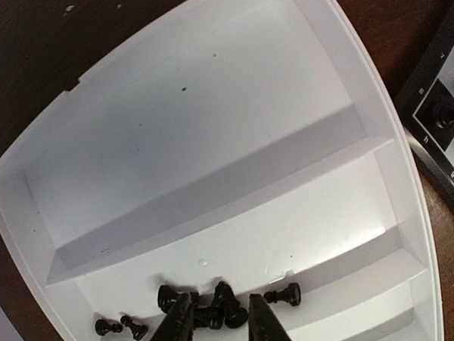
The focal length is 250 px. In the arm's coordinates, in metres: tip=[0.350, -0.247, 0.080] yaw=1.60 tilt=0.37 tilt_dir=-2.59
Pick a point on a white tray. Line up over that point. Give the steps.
White tray: at (239, 123)
Where the gripper would land: (241, 246)
Offset right in the image ≈ -0.001 m
Offset up in the image ≈ 0.075 m
Image right, in the arm's axes = (cos(yaw), sin(yaw)) = (cos(1.60), sin(1.60)) = (-0.029, 1.000)
Image up, in the arm's axes = (-sin(yaw), cos(yaw)) = (-1.000, -0.029)
Move = offset right × image right + offset up × image up = -0.001 × (-0.029, 1.000) + 0.075 × (-1.000, -0.029) = (-0.075, -0.003) m
Target = tip + move = (0.350, -0.247) + (-0.075, -0.003) = (0.275, -0.250) m
Length of the move = √((-0.075)² + (-0.003)²) = 0.075 m
Lined up before the move (within 0.02 m)? 0.075 ≥ 0.02, so no
